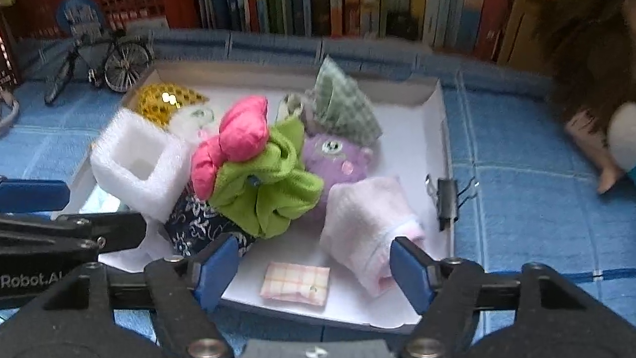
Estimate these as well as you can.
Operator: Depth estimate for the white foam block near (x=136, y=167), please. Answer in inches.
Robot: 8.7 inches or so.
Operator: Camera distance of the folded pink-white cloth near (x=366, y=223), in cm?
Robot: About 21.2 centimetres from the camera.
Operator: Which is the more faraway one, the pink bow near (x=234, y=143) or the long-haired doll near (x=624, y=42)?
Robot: That's the long-haired doll.
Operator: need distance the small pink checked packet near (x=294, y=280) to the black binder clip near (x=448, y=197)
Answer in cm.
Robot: Estimated: 11.9 centimetres.
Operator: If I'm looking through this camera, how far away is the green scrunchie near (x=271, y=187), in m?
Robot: The camera is 0.228 metres from the green scrunchie near (x=271, y=187).
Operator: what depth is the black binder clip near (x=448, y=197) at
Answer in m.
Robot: Maybe 0.248 metres.
